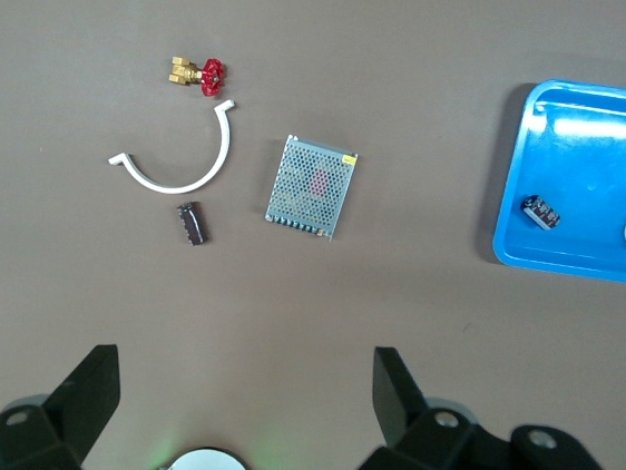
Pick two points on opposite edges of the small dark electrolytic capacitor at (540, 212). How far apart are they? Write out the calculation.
Real span ~ 5.6 cm
Edges: (526, 198), (555, 227)
Apparent span = sqrt((555 - 526)**2 + (227 - 198)**2) = 41 px
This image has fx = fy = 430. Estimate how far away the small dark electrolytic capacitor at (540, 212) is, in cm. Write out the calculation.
Depth = focal length * real span / apparent span = 430 * 5.6 / 41 = 58.7 cm
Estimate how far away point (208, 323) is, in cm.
68.1
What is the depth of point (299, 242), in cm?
65.5
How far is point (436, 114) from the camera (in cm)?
61.7
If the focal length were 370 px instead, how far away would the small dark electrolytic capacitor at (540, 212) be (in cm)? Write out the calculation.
Depth = focal length * real span / apparent span = 370 * 5.6 / 41 = 50.5 cm
